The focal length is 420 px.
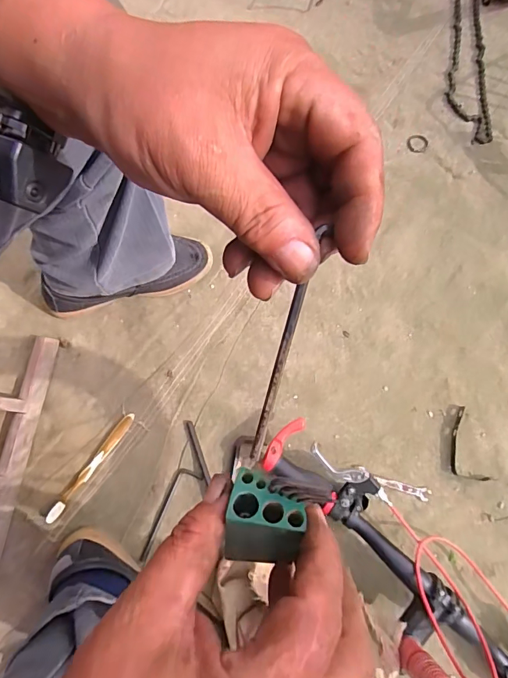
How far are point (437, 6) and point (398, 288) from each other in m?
0.55

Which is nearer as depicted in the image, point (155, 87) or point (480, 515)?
point (155, 87)

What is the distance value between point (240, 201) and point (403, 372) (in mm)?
588

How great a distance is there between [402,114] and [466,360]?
45.4cm

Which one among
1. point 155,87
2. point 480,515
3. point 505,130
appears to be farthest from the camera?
point 505,130

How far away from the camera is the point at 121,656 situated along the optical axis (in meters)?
0.17

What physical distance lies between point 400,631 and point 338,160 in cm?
60.1

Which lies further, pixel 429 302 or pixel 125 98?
pixel 429 302

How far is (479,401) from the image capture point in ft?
2.16

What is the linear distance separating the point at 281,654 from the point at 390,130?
786mm

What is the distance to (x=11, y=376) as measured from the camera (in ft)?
2.25

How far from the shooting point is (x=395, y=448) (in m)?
0.65

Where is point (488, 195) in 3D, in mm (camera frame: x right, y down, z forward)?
(405, -249, 701)

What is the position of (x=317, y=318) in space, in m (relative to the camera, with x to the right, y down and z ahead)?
(0.105, -0.037, 0.689)

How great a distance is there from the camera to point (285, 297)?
684 mm

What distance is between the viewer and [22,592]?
0.61m

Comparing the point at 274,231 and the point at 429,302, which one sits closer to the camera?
the point at 274,231

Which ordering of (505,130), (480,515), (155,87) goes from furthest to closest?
(505,130), (480,515), (155,87)

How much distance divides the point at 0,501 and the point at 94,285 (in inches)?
13.37

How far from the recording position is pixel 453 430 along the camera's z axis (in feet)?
2.15

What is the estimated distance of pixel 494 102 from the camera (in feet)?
2.35

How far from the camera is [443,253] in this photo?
689 millimetres

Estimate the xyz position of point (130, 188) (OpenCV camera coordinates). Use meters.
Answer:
(-0.127, -0.156, 0.423)
